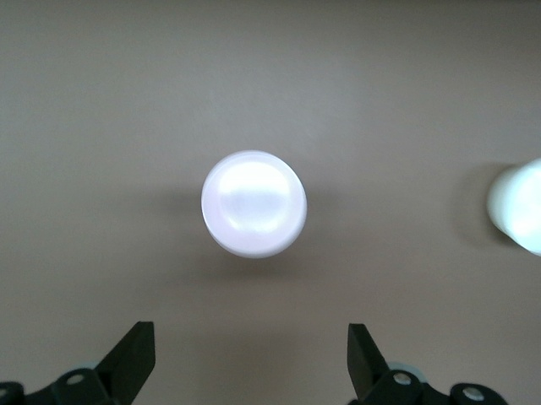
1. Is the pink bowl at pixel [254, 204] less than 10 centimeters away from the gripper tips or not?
No
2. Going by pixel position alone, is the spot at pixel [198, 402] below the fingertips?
Yes
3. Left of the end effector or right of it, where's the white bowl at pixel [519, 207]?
Right
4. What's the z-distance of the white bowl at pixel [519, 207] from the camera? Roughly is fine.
40 centimeters
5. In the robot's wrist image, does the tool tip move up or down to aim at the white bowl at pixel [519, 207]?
Up
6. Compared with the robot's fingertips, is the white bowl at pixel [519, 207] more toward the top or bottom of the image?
Top
